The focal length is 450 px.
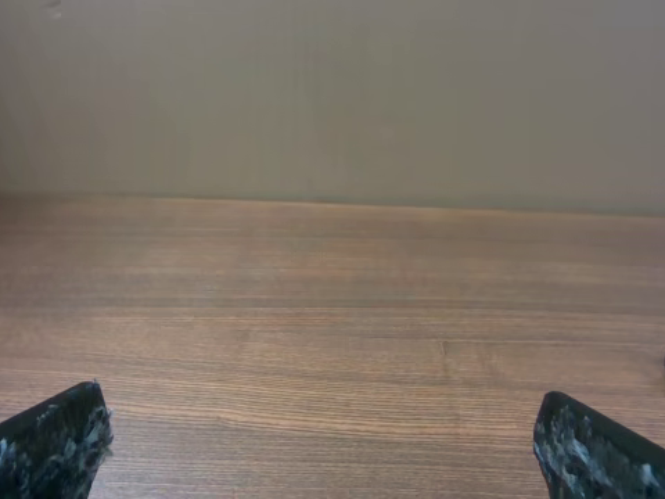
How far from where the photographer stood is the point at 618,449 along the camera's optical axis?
70 mm

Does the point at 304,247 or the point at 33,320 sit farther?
the point at 304,247

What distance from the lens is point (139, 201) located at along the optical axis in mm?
623

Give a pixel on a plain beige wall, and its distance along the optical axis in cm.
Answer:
[341, 96], 57.1 cm

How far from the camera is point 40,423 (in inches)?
2.88

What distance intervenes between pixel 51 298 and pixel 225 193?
28.0cm

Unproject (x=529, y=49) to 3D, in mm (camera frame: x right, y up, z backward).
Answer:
(234, 237, -532)

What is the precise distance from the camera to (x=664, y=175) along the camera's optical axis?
594 mm

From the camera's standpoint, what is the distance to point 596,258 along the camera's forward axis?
508 millimetres

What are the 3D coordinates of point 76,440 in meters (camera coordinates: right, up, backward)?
(-0.048, -0.036, -0.083)

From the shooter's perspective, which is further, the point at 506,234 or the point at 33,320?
the point at 506,234

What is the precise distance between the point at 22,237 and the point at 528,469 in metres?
0.57

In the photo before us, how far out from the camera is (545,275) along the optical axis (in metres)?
0.47

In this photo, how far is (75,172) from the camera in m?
0.64

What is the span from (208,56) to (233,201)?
0.620ft

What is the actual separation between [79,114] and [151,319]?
1.200 feet

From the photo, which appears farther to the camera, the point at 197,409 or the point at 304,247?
the point at 304,247

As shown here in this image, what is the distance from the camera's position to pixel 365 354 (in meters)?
0.36
